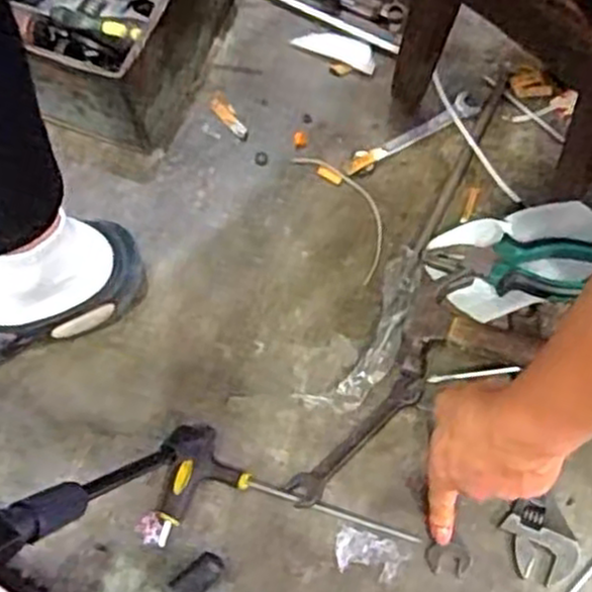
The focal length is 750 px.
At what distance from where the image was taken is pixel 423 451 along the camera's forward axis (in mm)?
623

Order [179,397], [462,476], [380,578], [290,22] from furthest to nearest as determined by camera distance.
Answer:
[290,22]
[179,397]
[380,578]
[462,476]

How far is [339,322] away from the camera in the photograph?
0.68 m

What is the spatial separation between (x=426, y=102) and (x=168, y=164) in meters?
0.26

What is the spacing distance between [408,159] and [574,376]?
406 mm

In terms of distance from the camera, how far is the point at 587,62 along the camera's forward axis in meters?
0.53

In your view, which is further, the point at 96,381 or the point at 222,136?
the point at 222,136

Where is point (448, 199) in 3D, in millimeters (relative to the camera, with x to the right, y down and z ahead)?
(143, -87, 712)

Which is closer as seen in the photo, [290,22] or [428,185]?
[428,185]

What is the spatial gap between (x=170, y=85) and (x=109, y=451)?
0.34m

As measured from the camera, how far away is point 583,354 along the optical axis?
365 millimetres

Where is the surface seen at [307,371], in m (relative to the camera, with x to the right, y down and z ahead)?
(0.011, 0.068, 0.657)

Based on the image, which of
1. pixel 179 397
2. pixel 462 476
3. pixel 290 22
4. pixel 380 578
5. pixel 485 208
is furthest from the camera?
pixel 290 22

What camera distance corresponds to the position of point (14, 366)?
2.175ft

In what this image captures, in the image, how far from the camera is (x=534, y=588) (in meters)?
0.57

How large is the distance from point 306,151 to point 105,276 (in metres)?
0.23

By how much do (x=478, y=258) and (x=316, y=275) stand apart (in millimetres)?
146

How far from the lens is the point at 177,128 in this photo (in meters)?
0.76

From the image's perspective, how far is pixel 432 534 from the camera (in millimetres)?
589

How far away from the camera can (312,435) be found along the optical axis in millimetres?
633

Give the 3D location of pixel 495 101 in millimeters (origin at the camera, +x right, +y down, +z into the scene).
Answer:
(196, -186, 755)

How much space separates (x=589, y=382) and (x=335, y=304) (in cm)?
33.6

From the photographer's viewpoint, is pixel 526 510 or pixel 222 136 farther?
pixel 222 136
